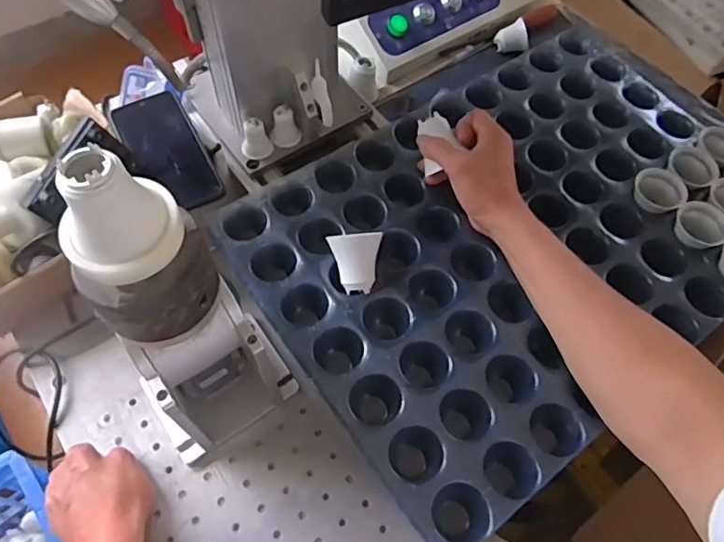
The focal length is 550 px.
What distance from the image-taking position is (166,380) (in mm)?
391

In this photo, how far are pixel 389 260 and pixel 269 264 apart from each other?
0.397 ft

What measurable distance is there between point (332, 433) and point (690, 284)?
0.38 meters

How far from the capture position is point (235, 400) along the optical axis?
507 millimetres

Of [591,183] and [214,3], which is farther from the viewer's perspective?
[591,183]

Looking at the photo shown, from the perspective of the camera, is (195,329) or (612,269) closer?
(195,329)

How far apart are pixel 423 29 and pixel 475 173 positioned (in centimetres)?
35.9

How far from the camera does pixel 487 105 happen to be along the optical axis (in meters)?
0.66

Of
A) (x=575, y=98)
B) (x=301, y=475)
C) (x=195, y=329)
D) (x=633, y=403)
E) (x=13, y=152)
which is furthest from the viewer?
(x=575, y=98)

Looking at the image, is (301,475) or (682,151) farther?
(682,151)

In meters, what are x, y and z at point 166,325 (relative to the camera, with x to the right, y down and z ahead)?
(-0.120, 0.033, 0.342)

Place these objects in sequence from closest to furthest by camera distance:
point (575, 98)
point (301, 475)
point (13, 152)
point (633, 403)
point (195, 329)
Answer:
point (195, 329)
point (633, 403)
point (301, 475)
point (13, 152)
point (575, 98)

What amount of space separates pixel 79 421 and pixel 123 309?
0.26m

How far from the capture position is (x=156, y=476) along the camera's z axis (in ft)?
1.62

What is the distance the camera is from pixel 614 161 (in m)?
0.62

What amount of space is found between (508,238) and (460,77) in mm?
383

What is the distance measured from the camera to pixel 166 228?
31.2cm

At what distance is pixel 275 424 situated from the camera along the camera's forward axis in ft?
1.71

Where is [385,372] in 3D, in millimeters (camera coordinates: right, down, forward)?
(20, 87, 479)

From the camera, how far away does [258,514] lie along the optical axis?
0.48m

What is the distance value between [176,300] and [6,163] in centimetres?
35.9

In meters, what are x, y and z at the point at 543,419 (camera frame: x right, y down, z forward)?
(0.160, 0.130, 0.491)

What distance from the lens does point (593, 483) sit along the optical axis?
1.24m
